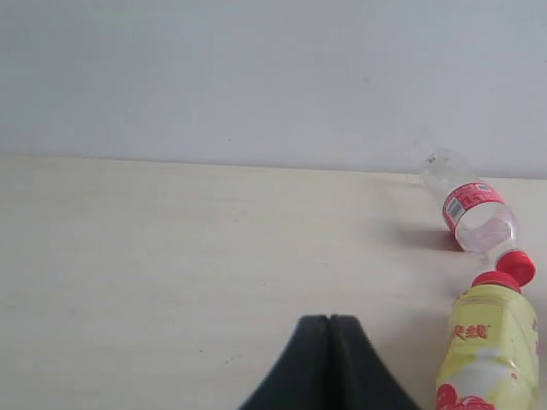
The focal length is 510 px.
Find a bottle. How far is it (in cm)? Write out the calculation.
Position in the image: (486, 396)
Endpoints: (437, 379), (538, 379)
Apparent span = 538 - 437 = 101 px
True span: about 6.3 cm
Distance = focal length * true span / apparent span = 510 * 6.3 / 101 = 31.8 cm
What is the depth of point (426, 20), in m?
0.616
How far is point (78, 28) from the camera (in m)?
0.574
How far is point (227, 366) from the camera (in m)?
0.372
